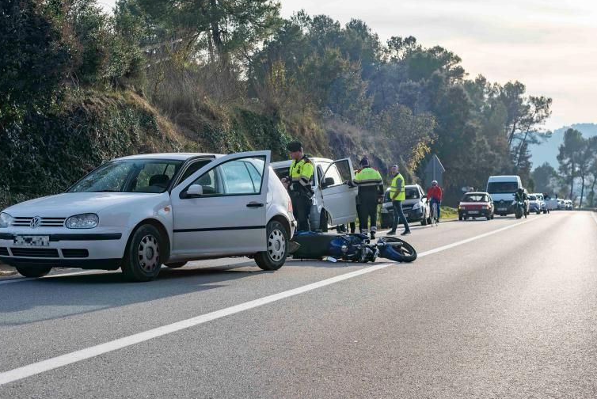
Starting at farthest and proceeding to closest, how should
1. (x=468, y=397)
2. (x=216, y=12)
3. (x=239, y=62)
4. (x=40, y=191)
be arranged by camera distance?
(x=216, y=12) > (x=239, y=62) > (x=40, y=191) > (x=468, y=397)

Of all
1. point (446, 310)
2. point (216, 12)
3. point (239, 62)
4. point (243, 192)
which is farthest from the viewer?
point (216, 12)

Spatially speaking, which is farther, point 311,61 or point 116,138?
point 311,61

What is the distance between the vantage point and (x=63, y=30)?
16.6 m

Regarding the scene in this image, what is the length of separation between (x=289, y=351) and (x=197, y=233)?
17.0 feet

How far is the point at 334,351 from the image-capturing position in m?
6.60

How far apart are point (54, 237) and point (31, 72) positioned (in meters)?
6.63

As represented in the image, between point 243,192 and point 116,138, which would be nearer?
point 243,192

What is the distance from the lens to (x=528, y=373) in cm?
598

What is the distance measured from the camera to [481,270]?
1401cm

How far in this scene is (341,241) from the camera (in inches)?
585

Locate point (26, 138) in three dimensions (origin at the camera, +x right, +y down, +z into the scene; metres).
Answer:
(-5.23, -1.18, 18.10)

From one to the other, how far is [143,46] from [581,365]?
74.3 feet

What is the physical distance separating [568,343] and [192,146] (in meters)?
18.6

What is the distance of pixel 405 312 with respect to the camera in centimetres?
885

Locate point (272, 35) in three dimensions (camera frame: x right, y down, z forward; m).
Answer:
(-1.30, -8.28, 47.30)

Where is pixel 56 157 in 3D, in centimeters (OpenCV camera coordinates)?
(-483, -85, 1880)

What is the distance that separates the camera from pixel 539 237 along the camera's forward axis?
2687 cm

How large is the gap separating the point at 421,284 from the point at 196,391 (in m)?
6.61

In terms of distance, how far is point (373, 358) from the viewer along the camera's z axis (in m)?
6.41

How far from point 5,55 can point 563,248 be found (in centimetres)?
1270

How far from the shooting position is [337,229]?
2371cm

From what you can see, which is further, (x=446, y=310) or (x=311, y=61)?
(x=311, y=61)
